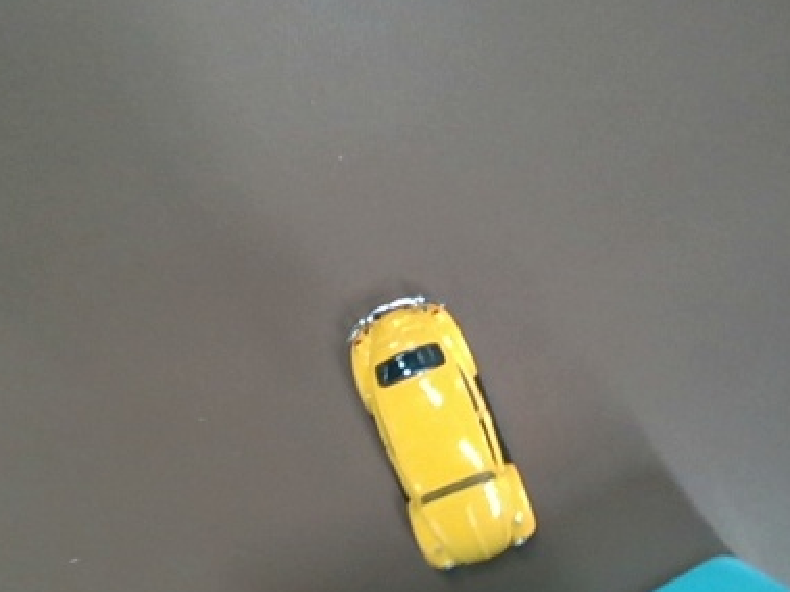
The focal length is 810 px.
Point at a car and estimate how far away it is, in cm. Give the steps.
Position in the image: (415, 374)
Edge pixels: (387, 302), (488, 558)
Apparent size = sqrt((488 - 387)^2 + (558 - 302)^2) = 275 px
Physical size ≈ 10.9 cm
Distance from the camera = focal length * physical size / apparent size = 810 * 10.9 / 275 = 32.1 cm
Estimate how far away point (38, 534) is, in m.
0.346
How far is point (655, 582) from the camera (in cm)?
33.7
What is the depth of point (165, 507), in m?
0.342
